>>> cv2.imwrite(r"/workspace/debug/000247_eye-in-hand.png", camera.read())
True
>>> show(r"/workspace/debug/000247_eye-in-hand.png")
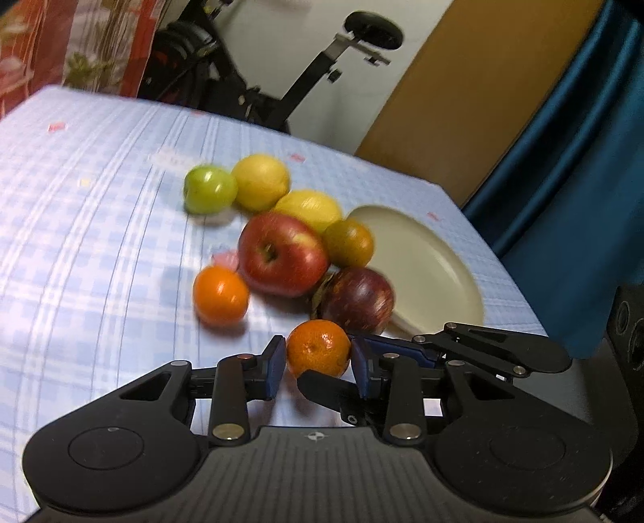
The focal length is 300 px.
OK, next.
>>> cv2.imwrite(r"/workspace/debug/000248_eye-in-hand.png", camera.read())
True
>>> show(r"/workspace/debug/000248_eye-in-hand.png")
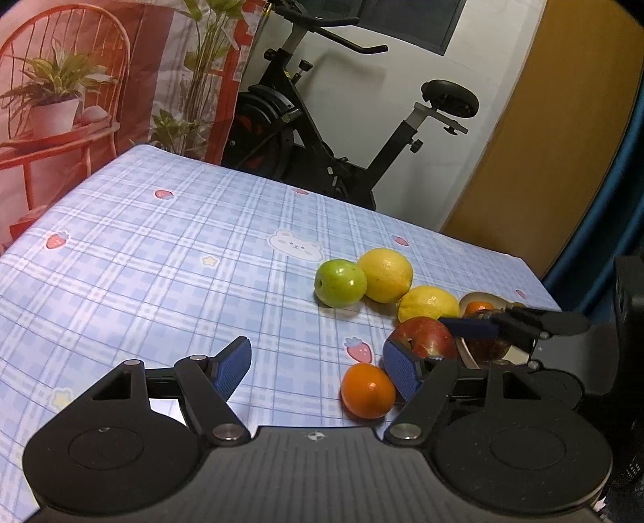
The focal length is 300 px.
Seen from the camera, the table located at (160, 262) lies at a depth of 25.9 centimetres.
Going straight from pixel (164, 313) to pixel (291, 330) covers 10.7 centimetres.
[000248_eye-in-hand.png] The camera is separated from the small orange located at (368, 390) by 18.4 centimetres.
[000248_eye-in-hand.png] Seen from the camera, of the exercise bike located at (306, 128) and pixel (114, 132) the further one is the exercise bike located at (306, 128).
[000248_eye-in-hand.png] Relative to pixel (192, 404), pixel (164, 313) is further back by 14.8 centimetres.
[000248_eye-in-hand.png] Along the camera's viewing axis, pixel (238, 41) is 82.4 centimetres out.
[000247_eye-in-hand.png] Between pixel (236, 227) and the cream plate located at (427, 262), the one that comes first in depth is pixel (236, 227).
